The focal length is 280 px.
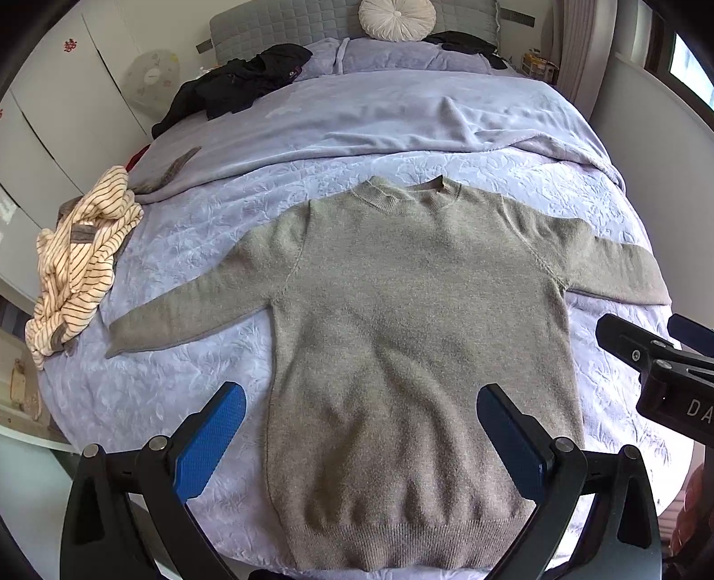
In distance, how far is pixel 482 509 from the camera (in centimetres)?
19.1

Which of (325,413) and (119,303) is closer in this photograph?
(325,413)

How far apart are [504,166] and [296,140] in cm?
46.6

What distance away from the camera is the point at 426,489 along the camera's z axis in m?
0.21

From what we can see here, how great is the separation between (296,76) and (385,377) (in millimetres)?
1246

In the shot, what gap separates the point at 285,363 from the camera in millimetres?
345

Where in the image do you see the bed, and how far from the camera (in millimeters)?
[186,393], 337 millimeters

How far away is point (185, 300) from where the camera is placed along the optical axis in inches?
16.64

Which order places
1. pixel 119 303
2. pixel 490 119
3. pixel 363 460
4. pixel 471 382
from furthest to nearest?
pixel 490 119 → pixel 119 303 → pixel 471 382 → pixel 363 460

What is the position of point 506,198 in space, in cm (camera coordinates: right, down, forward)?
(25.6, -16.1, 41.3)

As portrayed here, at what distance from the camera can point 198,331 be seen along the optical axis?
1.269 feet

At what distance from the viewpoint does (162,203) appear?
603mm

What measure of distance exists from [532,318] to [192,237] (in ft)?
2.04

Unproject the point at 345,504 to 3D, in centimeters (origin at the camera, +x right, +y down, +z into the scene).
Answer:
(-1.2, 21.6, 22.1)

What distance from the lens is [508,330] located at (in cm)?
31.7

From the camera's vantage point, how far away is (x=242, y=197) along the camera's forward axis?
0.53m

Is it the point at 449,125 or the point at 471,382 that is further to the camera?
the point at 449,125

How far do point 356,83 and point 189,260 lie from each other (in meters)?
0.73
